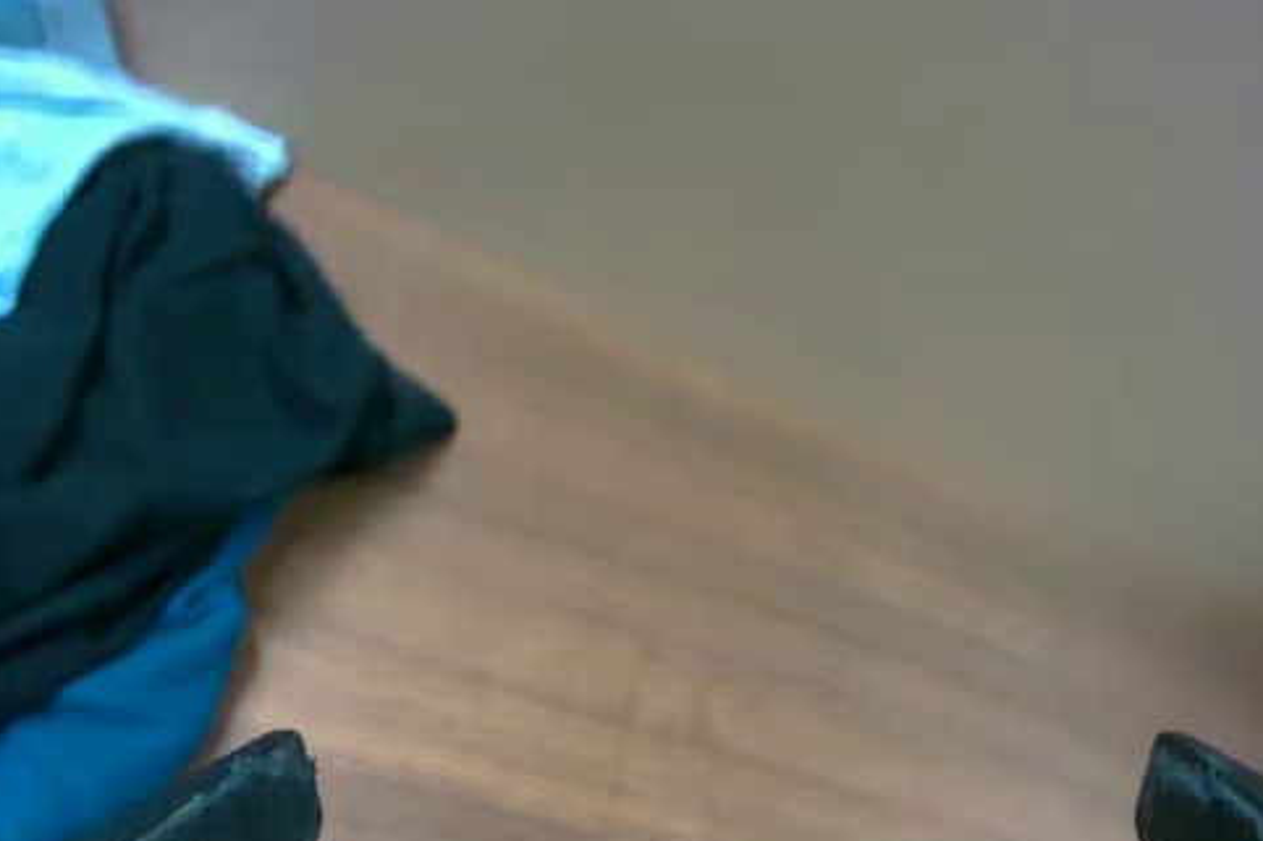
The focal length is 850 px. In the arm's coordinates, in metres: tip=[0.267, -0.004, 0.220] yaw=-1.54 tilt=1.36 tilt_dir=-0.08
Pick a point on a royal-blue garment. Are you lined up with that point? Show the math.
Royal-blue garment: at (85, 758)
Going straight down, the gripper lands: below the image
Gap right in the image ~ -0.103 m
Gap up in the image ~ 0.081 m
Image right, in the arm's axes = (cos(yaw), sin(yaw)) = (cos(-1.54), sin(-1.54)) = (0.031, -1.000)
Image up, in the arm's axes = (-sin(yaw), cos(yaw)) = (1.000, 0.031)
Move = gap right * image right + gap up * image up = -0.103 * (0.031, -1.000) + 0.081 * (1.000, 0.031) = (0.078, 0.106) m
New position = tip + move = (0.267, -0.004) + (0.078, 0.106) = (0.345, 0.102) m
Length of the move = sqrt(0.078**2 + 0.106**2) = 0.132 m
Lined up (within 0.02 m)? 0.132 >= 0.02, so no
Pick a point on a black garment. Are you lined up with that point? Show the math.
Black garment: at (176, 383)
Going straight down, the gripper lands: below the image
Gap right in the image ~ -0.139 m
Gap up in the image ~ 0.202 m
Image right, in the arm's axes = (cos(yaw), sin(yaw)) = (cos(-1.54), sin(-1.54)) = (0.031, -1.000)
Image up, in the arm's axes = (-sin(yaw), cos(yaw)) = (1.000, 0.031)
Move = gap right * image right + gap up * image up = -0.139 * (0.031, -1.000) + 0.202 * (1.000, 0.031) = (0.198, 0.145) m
New position = tip + move = (0.267, -0.004) + (0.198, 0.145) = (0.465, 0.141) m
Length of the move = sqrt(0.198**2 + 0.145**2) = 0.245 m
Lined up (within 0.02 m)? 0.245 >= 0.02, so no
